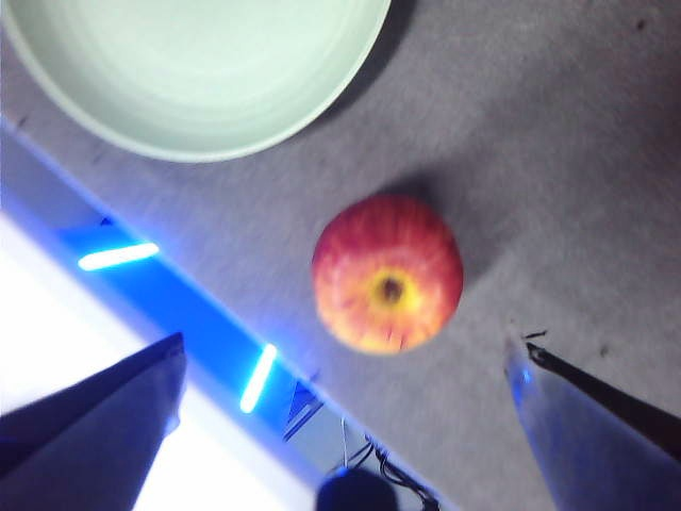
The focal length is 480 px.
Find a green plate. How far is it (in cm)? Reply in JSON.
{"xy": [203, 75], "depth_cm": 25.3}
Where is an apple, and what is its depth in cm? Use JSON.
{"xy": [388, 272], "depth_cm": 20.7}
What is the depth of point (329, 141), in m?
0.26
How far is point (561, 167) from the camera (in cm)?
25.2
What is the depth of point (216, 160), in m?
0.24
